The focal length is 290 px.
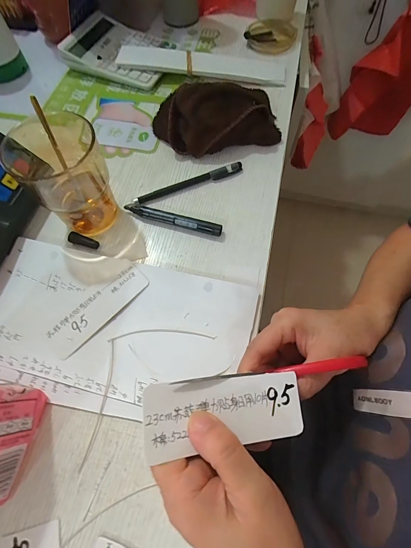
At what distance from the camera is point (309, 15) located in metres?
0.562

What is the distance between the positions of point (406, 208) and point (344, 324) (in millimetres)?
1303

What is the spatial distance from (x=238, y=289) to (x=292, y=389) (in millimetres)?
119

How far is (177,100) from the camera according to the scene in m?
0.365

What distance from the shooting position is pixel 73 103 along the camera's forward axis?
1.437 ft

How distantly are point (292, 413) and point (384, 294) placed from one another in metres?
0.149

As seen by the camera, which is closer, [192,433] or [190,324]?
[192,433]

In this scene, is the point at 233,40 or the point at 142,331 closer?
the point at 142,331

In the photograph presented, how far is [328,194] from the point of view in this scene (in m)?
1.172

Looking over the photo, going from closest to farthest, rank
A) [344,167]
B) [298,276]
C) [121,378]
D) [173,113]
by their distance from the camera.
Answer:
[121,378], [173,113], [344,167], [298,276]

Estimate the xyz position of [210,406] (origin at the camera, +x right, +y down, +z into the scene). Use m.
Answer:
(0.003, 0.087, 0.189)

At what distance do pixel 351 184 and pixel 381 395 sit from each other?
1088 mm

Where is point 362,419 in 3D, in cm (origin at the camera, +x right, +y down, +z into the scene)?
(12.7, 11.8, 23.4)

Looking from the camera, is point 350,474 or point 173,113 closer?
point 350,474

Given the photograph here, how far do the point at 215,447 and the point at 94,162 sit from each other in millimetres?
274

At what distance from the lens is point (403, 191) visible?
115.4 cm

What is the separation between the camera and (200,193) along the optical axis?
363mm

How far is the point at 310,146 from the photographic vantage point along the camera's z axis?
742 millimetres

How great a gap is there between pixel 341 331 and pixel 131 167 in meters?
0.318

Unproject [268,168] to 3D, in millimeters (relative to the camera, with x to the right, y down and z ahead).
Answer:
(83, -139, 378)

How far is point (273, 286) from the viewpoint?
3.852 feet

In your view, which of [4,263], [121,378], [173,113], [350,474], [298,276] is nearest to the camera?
[350,474]

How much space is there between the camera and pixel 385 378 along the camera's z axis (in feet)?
0.731
